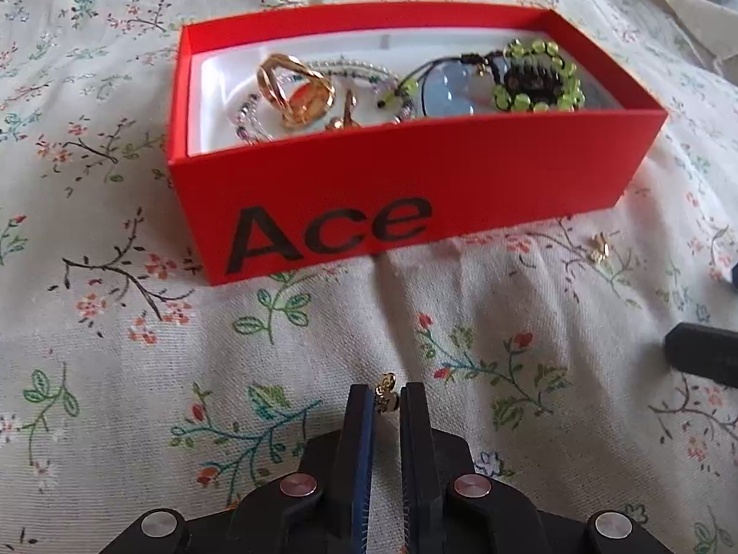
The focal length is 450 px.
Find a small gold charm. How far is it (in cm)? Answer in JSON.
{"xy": [386, 393], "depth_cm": 12.9}
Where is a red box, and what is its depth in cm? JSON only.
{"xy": [427, 179], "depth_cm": 13.9}
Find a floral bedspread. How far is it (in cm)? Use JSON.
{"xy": [86, 385], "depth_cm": 11.3}
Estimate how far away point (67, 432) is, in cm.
10.4
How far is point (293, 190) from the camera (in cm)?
12.5
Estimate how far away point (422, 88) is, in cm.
15.5
